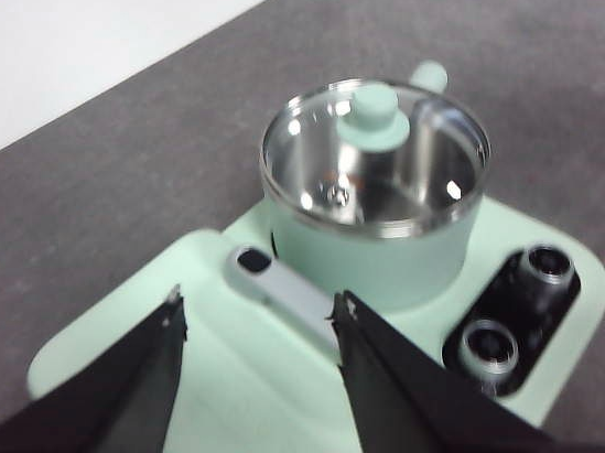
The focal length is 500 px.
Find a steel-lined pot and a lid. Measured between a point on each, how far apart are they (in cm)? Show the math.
Steel-lined pot: at (334, 158), depth ≈ 40.7 cm
Lid: at (380, 133), depth ≈ 33.0 cm
Gap across the image ≈ 2.2 cm
Depth gap = 40.7 − 33.0 = 7.7 cm
Total distance = √(gap across the image² + depth gap²) = √(2.2² + 7.7²) = 8.0 cm
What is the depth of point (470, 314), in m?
0.348
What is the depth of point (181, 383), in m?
0.305
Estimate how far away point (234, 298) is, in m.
0.343
